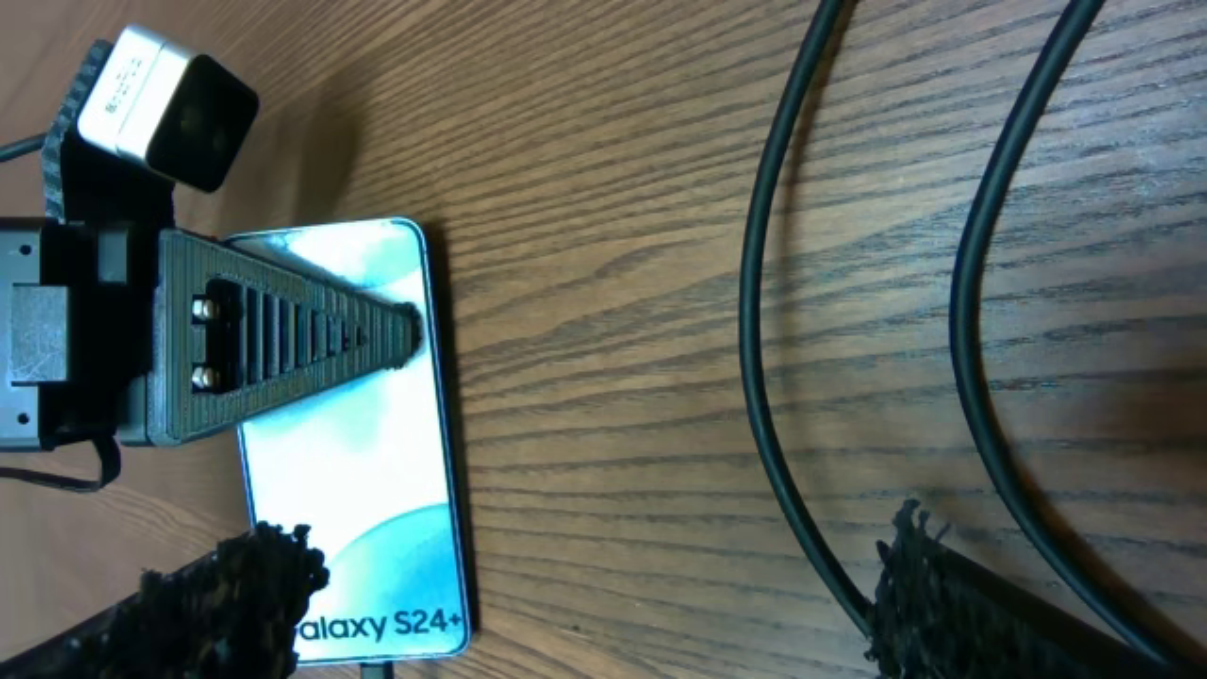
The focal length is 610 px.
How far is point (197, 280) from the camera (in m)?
0.190
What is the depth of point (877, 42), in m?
0.129
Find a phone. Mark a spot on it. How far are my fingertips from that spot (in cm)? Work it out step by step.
Where the fingertips would meet: at (597, 561), depth ≈ 9.5 cm
Phone: at (349, 468), depth ≈ 21.6 cm
Forward = object depth - fingertip depth = 21.6 - 9.5 = 12.1 cm
Right of the fingertips ≈ -8.8 cm
Down from the fingertips ≈ 1.2 cm
Distance = √(forward² + right² + down²) = √(12.1² + (-8.8)² + 1.2²) = 15.0 cm
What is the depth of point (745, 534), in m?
0.158
